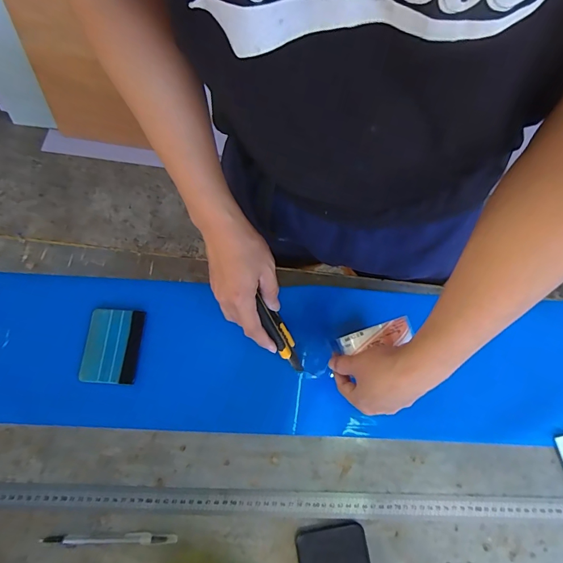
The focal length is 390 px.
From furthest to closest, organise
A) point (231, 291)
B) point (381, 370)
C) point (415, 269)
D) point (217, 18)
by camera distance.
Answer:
point (415, 269) → point (231, 291) → point (381, 370) → point (217, 18)

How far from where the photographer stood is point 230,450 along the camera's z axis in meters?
0.491

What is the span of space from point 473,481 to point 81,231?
4.443 ft

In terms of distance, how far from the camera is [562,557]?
47.2 cm

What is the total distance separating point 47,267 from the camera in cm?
56.4

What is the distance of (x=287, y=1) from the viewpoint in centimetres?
22.9

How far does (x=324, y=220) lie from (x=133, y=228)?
109.8 centimetres

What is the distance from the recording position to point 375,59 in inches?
9.74

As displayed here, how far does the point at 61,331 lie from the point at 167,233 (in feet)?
2.968

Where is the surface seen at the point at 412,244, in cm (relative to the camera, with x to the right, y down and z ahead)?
(16.8, -4.7, 50.7)

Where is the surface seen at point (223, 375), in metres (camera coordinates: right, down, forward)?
(-0.078, 0.127, 0.531)

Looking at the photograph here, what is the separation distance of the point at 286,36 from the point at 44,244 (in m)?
0.493

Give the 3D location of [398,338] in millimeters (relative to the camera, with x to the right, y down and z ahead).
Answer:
(137, 67, 463)

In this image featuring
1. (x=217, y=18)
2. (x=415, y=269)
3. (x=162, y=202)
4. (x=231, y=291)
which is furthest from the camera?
(x=162, y=202)

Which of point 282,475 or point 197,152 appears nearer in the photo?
point 197,152

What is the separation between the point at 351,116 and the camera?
0.291 meters

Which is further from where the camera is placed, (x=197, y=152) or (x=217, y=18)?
(x=197, y=152)

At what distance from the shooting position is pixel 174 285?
1.842 ft

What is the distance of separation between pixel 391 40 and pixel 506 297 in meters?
0.198

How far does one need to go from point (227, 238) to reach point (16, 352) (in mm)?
338

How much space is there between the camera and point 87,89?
1283mm

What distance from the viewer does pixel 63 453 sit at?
48.3 centimetres
